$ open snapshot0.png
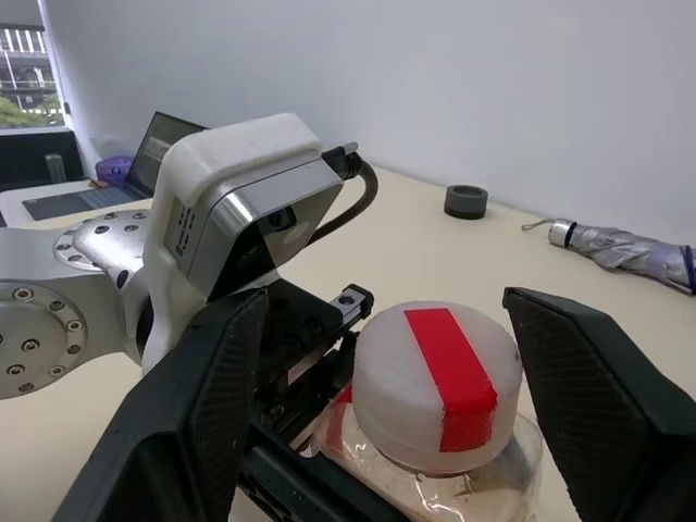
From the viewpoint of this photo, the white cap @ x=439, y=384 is 9.1 cm away.
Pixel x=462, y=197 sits 66.0 cm from the camera.
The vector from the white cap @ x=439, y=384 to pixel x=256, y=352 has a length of 3.9 cm.
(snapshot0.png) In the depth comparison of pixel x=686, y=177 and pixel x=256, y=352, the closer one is pixel x=256, y=352.
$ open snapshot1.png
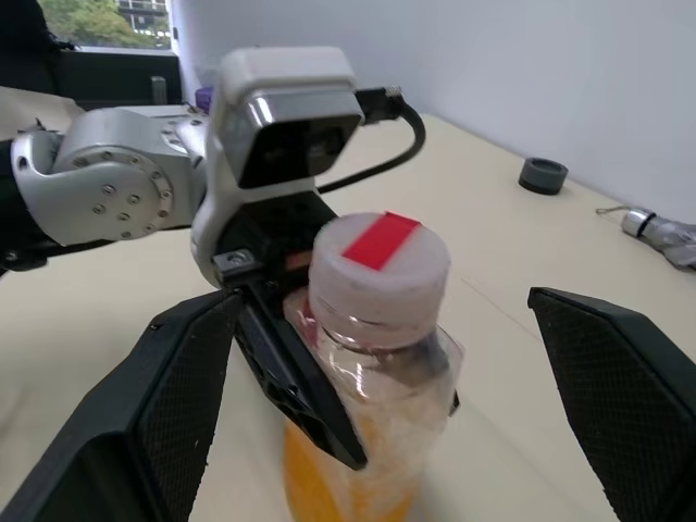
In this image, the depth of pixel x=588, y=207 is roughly 62.7 cm.
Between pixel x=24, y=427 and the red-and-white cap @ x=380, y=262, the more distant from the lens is pixel x=24, y=427.
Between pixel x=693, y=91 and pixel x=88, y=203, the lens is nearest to pixel x=88, y=203.
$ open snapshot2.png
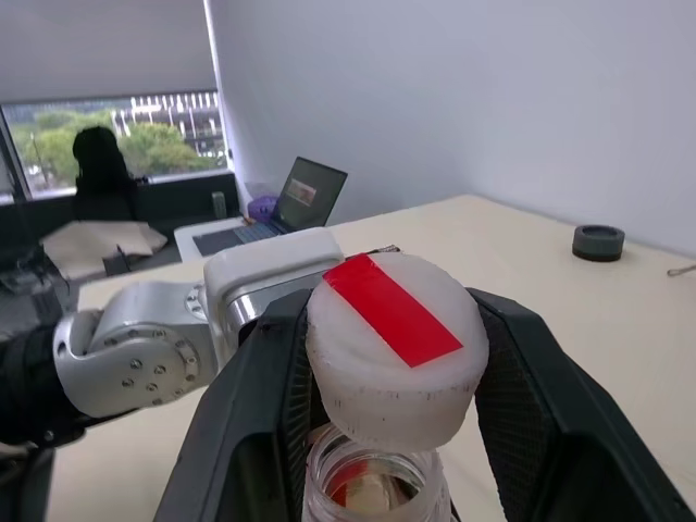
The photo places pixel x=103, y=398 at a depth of 22.3 cm.
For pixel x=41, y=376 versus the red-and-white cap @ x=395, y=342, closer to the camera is the red-and-white cap @ x=395, y=342.
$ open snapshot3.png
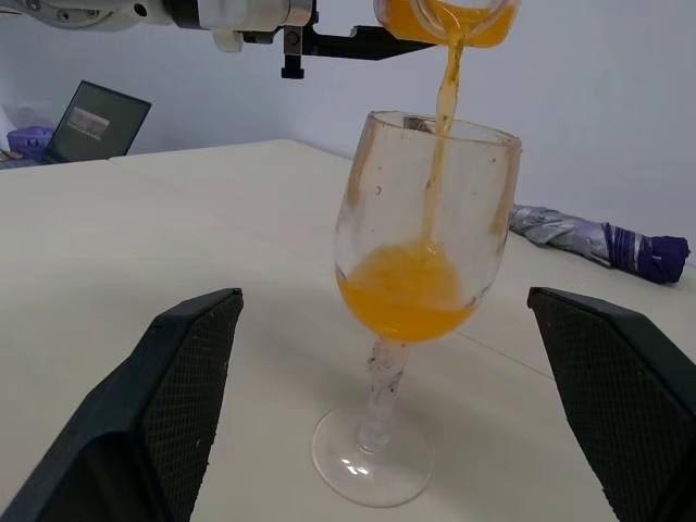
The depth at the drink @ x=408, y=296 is 17.3 cm.
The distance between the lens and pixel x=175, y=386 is 6.7 cm.
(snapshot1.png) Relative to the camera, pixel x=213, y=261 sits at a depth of 16.8 cm.
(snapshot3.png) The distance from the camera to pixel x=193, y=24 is 23.4 cm.
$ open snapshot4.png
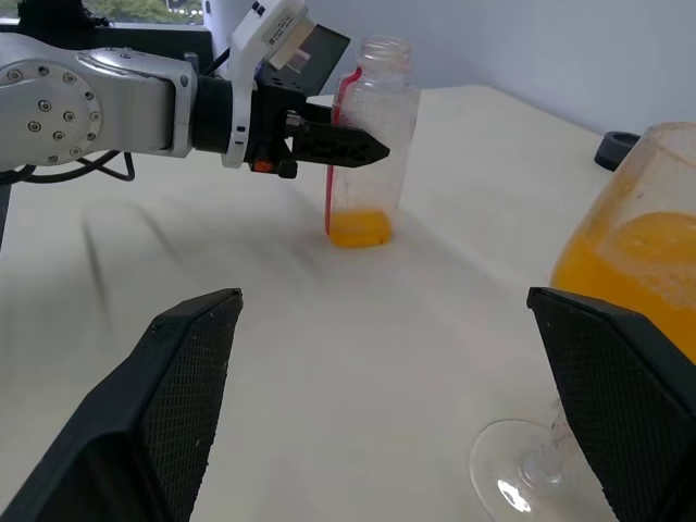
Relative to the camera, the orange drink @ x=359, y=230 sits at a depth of 36.8 cm.
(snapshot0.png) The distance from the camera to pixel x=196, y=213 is 11.3 cm.
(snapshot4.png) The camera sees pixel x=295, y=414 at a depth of 23.3 cm.
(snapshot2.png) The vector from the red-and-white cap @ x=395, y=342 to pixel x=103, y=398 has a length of 20.8 cm.
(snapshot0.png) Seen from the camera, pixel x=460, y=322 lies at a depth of 10.3 cm.
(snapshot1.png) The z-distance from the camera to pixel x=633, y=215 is 55.6 cm.
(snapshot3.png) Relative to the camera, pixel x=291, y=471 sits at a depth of 21.6 cm.
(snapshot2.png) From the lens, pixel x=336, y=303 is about 8.3 cm away.
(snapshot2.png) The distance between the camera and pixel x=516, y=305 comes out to 8.2 cm.
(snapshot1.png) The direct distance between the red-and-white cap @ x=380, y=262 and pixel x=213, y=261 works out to 8.0 cm.
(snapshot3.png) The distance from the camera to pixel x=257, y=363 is 28.5 cm.
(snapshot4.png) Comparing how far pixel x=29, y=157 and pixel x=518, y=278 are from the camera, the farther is pixel x=518, y=278.
